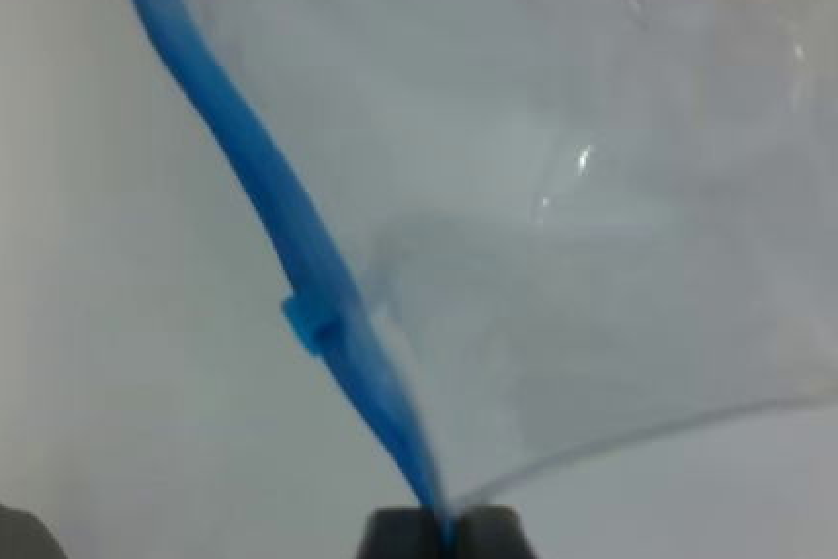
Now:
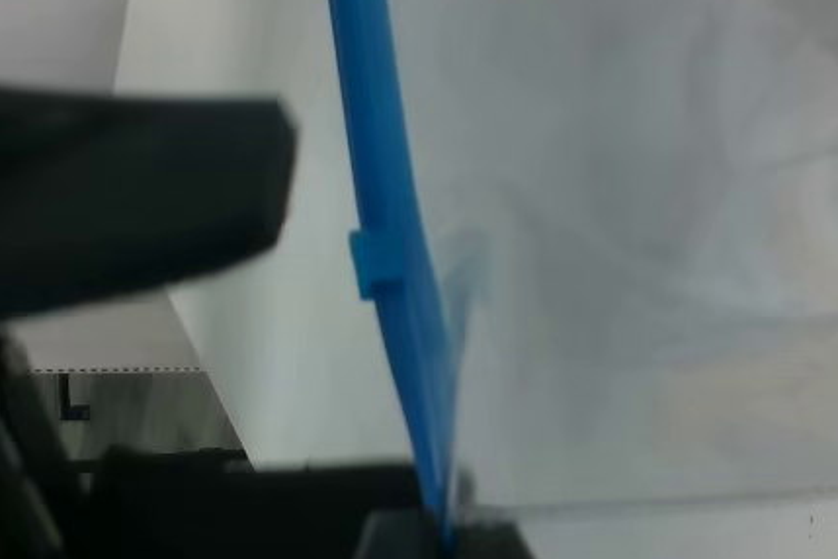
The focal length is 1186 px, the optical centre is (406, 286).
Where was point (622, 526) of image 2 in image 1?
[269, 435]
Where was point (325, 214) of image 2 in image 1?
out of view
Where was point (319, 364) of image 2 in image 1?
out of view
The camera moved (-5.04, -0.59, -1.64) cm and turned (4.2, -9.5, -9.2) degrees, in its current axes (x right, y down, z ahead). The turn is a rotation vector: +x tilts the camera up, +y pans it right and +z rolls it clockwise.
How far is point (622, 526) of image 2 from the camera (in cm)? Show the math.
Same point in image 1: (269, 435)
Lens distortion: small
Without the rotation = (269, 435) rotated by (-4.2, 9.5, 9.2) degrees = (436, 514)
Shift in x = 436 - 622 = -186 px
Pixels from centre = 436 - 406 = 30 px
Depth = (focal length · move right - pixels from centre · move ahead) / shift = (1186 · (-5.04) - 30 · (-1.64)) / (-186) = (-5977.44 - (-49.2)) / (-186) = -5928.24 / (-186) = 31.9 cm
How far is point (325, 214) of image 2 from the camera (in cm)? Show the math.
Same point in image 1: out of view, so can't triangulate
Depth by eye ≈ 48.9 cm
